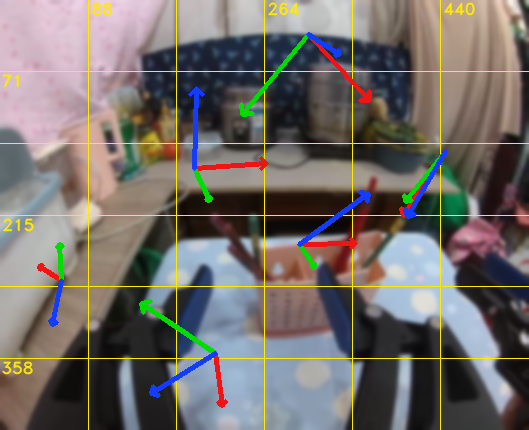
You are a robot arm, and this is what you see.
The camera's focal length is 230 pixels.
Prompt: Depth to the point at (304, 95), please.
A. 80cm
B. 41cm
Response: A. 80cm

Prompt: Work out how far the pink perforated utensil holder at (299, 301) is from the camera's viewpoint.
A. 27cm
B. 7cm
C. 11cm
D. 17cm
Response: A. 27cm

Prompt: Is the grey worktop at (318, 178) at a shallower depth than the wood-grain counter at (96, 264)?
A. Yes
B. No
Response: B. No

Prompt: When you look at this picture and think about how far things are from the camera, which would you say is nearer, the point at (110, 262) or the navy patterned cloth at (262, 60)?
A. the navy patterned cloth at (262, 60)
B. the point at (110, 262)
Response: B. the point at (110, 262)

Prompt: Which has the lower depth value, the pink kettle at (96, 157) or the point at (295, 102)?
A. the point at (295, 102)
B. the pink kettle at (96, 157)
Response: B. the pink kettle at (96, 157)

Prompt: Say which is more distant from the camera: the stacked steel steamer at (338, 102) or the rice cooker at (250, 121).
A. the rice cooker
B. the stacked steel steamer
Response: A. the rice cooker

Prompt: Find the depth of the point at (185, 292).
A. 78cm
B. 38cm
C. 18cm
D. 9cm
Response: D. 9cm

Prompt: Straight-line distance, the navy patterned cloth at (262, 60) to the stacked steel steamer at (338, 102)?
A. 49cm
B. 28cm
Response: A. 49cm

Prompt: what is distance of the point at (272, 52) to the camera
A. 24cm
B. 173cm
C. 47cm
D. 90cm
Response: D. 90cm

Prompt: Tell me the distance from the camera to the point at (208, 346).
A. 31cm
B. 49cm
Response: A. 31cm

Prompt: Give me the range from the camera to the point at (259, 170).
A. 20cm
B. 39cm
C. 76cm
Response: C. 76cm

